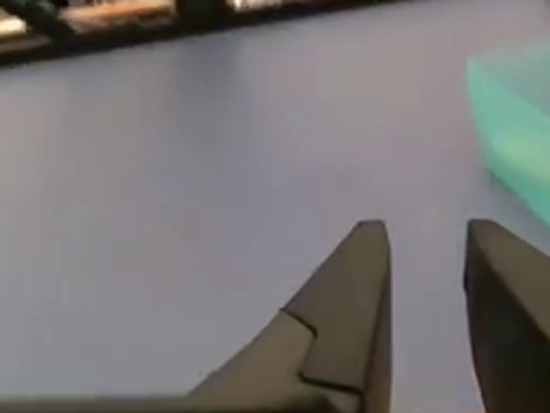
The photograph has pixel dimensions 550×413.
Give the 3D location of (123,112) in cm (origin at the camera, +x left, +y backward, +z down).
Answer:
(12.2, -58.5, -7.8)

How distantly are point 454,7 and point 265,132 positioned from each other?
29.2 cm

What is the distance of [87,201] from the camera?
0.47 m

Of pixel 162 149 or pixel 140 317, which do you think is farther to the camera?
pixel 162 149

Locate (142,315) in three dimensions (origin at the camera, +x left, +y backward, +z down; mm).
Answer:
(64, -362, 53)

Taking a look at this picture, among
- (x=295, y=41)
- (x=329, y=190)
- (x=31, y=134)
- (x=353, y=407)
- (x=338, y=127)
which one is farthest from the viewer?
(x=295, y=41)

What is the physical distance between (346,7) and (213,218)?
0.39 meters

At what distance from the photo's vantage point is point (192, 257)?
39.7cm

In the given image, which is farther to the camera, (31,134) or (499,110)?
(31,134)

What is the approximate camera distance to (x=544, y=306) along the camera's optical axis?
7.5 centimetres

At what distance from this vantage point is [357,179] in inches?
17.13

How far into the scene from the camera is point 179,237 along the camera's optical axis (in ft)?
1.36

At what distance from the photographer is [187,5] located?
2.342ft

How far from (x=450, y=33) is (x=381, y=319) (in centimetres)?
58.4

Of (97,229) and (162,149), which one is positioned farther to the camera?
(162,149)

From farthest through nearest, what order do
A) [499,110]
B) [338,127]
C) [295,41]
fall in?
[295,41] > [338,127] > [499,110]

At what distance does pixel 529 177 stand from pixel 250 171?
180 mm

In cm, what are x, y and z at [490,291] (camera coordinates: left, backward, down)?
(-2.7, -8.7, 1.1)

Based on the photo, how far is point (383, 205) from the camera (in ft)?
1.34

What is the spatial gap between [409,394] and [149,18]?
0.56 meters

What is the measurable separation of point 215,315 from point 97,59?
17.09 inches

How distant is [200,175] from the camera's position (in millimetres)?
474

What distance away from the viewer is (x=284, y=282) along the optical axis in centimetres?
36.4
